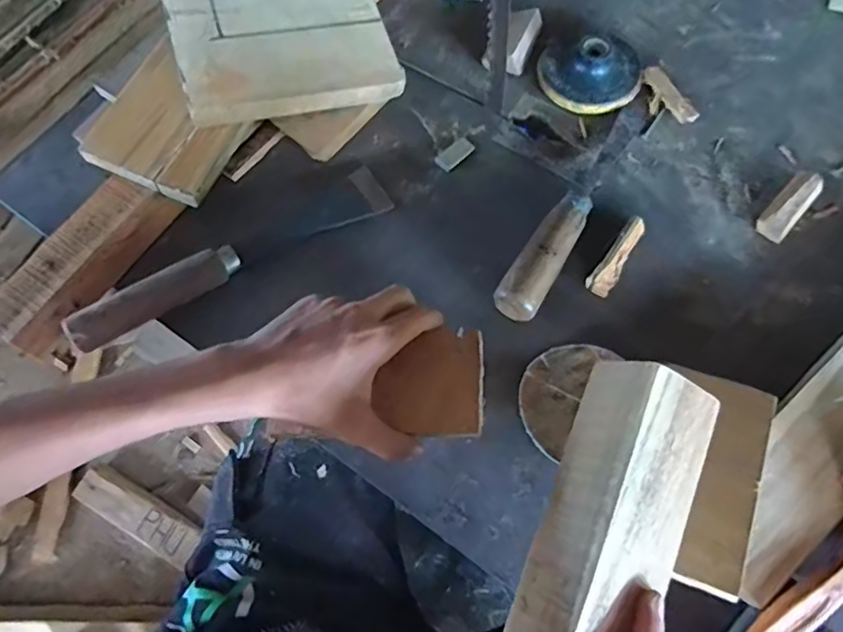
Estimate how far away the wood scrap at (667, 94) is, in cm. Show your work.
Endpoints: (645, 68), (693, 122)
Actual size ≈ 6.4 cm
Apparent size = sqrt((693 - 645)^2 + (122 - 68)^2) = 72 px
Focal length ≈ 560 px
Depth = focal length * actual size / apparent size = 560 * 6.4 / 72 = 49.8 cm
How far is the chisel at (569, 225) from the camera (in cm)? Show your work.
Endpoints: (629, 104), (507, 317)
Actual size ≈ 19.6 cm
Apparent size = sqrt((629 - 507)^2 + (317 - 104)^2) = 245 px
Depth = focal length * actual size / apparent size = 560 * 19.6 / 245 = 44.8 cm
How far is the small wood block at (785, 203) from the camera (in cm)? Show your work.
Endpoints: (815, 173), (763, 236)
Actual size ≈ 6.6 cm
Apparent size = sqrt((815 - 763)^2 + (236 - 173)^2) = 82 px
Depth = focal length * actual size / apparent size = 560 * 6.6 / 82 = 45.1 cm
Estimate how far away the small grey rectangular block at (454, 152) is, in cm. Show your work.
Endpoints: (439, 166), (470, 141)
Actual size ≈ 3.5 cm
Apparent size = sqrt((470 - 439)^2 + (166 - 141)^2) = 40 px
Depth = focal length * actual size / apparent size = 560 * 3.5 / 40 = 49.0 cm
